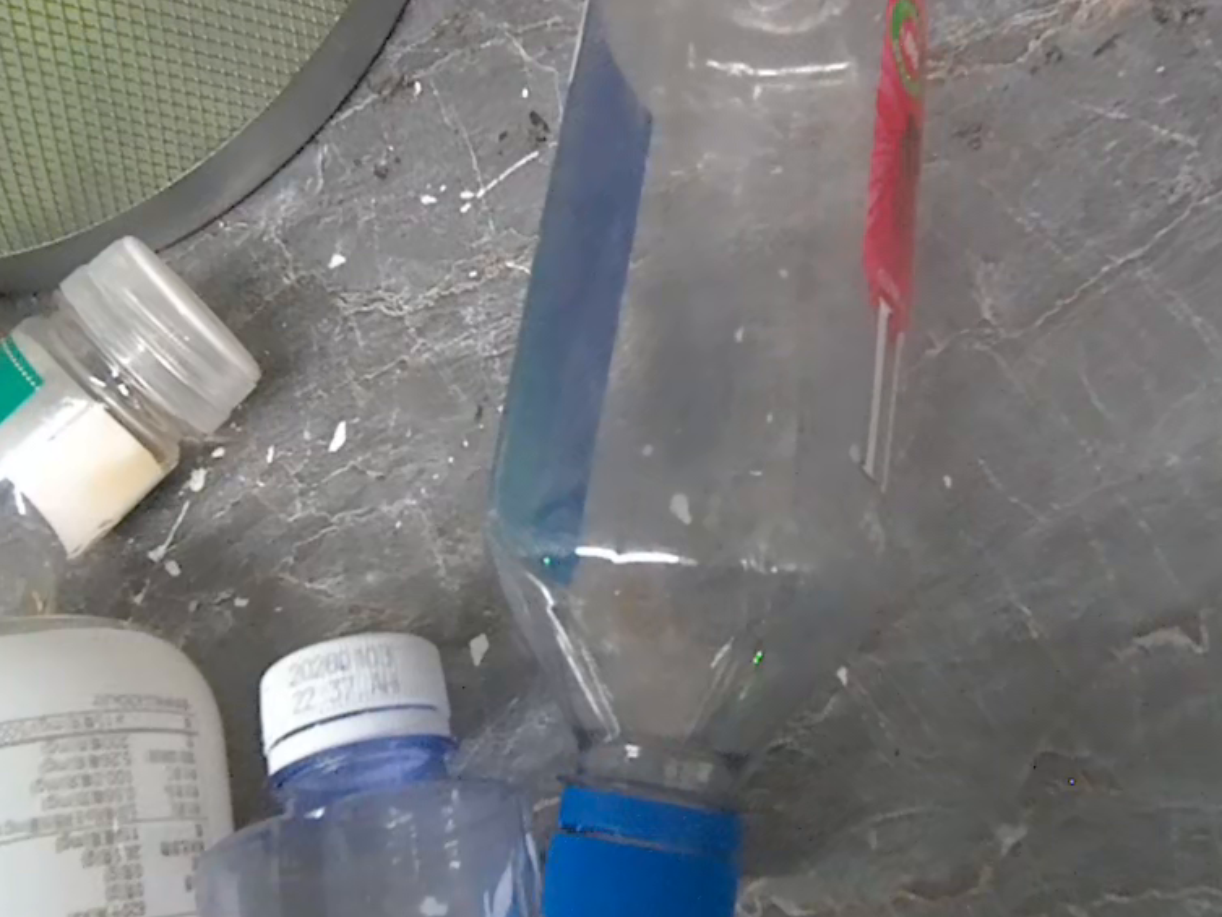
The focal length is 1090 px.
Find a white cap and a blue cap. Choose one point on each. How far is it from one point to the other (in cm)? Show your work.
White cap: at (361, 687), depth ≈ 18.7 cm
Blue cap: at (641, 856), depth ≈ 16.3 cm
Difference in the image plane ≈ 5.3 cm
Depth difference = 18.7 - 16.3 = 2.4 cm
Straight-line distance = √(difference in the image plane² + depth difference²) = √(5.3² + 2.4²) = 5.8 cm
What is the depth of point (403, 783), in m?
0.185
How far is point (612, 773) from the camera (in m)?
0.170
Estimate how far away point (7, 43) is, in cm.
23.6
